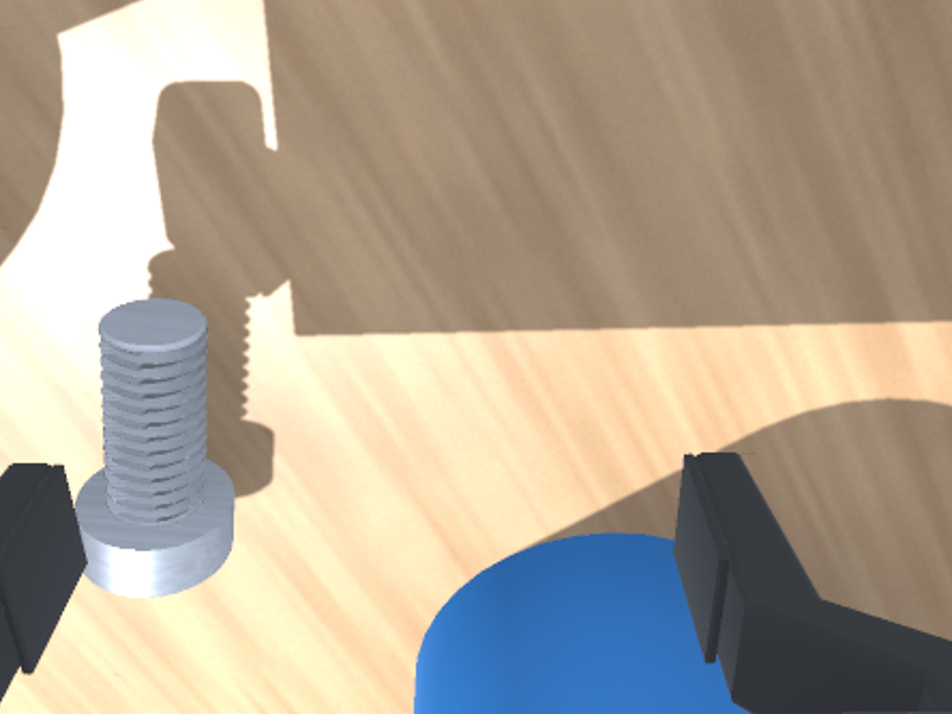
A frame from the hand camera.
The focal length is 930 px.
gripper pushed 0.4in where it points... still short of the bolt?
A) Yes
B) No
A
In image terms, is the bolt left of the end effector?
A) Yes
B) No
A
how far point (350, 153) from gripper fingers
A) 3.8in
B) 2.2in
B
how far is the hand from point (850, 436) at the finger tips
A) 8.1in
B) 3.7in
B
